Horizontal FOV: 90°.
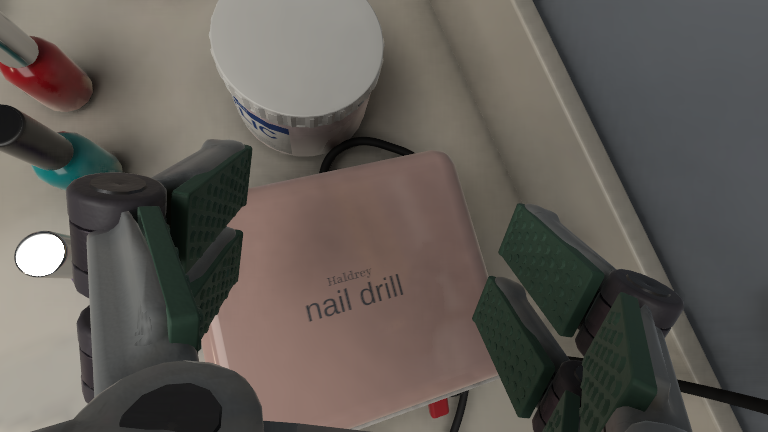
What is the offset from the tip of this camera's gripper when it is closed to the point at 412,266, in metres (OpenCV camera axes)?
(0.016, 0.011, 0.055)

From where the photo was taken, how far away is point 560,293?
0.334 ft

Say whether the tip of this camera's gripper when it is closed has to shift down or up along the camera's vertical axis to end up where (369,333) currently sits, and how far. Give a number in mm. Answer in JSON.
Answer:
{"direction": "down", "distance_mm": 40}

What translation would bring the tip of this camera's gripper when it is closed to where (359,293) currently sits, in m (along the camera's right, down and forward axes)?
(-0.008, 0.023, 0.048)

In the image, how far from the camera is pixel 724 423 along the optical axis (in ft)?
0.669

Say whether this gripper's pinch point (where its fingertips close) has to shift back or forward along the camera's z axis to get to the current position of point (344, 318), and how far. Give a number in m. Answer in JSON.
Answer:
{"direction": "forward", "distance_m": 0.045}

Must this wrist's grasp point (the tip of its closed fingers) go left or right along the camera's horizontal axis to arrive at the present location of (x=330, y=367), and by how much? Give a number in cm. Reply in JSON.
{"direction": "left", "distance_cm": 2.1}

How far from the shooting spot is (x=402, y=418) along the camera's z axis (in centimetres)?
25.1

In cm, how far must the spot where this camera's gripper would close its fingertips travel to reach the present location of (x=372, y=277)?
5.3

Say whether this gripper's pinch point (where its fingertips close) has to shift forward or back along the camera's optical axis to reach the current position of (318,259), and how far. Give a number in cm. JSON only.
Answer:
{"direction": "forward", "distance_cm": 4.7}

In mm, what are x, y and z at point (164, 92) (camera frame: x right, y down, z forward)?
(-148, -83, 260)

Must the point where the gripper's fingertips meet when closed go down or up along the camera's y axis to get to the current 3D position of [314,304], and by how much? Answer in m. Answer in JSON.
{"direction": "down", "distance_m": 0.027}

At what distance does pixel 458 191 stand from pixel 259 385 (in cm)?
12.7

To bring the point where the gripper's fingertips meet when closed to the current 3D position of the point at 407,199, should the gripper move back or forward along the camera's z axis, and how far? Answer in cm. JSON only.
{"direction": "forward", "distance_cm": 6.0}

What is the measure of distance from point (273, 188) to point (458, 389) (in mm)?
129

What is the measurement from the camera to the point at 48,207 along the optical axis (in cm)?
23.6

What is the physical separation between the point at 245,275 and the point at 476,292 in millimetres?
107

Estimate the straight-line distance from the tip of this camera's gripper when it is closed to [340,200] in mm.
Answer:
60

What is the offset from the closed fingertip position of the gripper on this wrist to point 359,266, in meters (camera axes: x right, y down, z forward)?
(-0.009, 0.011, 0.050)

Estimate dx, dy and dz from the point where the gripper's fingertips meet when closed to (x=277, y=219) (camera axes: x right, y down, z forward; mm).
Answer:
(-46, -11, 47)
